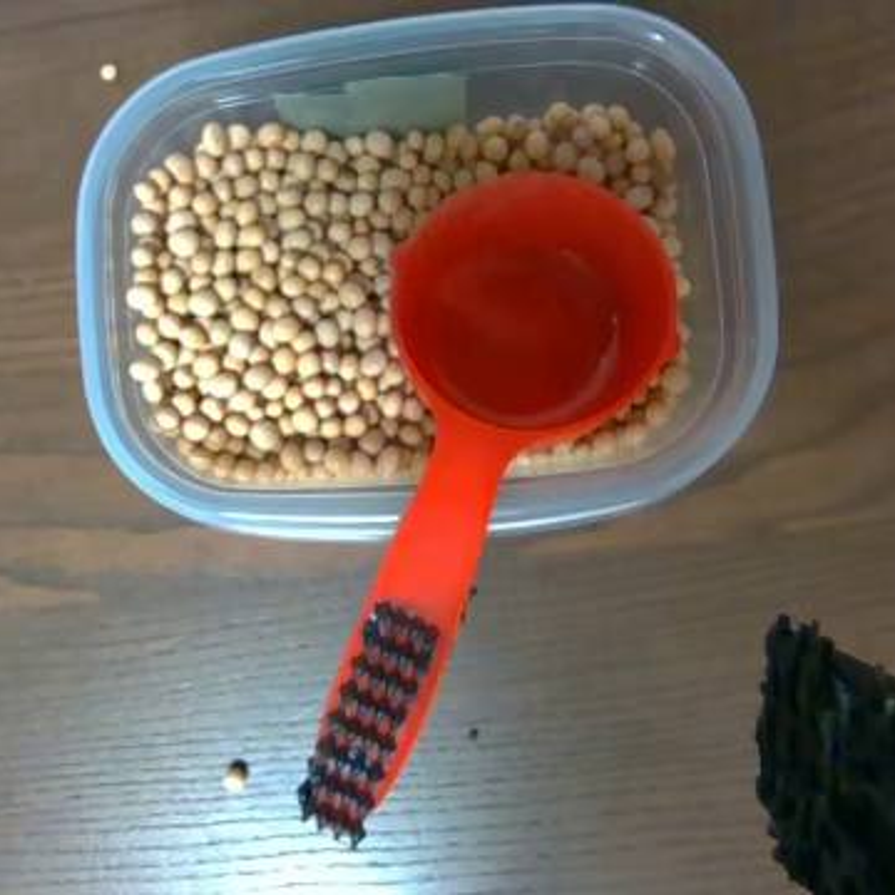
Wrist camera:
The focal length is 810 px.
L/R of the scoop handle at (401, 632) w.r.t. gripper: Right.
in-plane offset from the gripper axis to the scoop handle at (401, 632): Right: 1.5 cm, down: 3.8 cm.
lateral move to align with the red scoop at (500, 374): Right: 4.0 cm.
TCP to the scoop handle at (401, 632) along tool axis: 7.0 cm.
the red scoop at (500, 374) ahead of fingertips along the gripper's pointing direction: 11.0 cm.
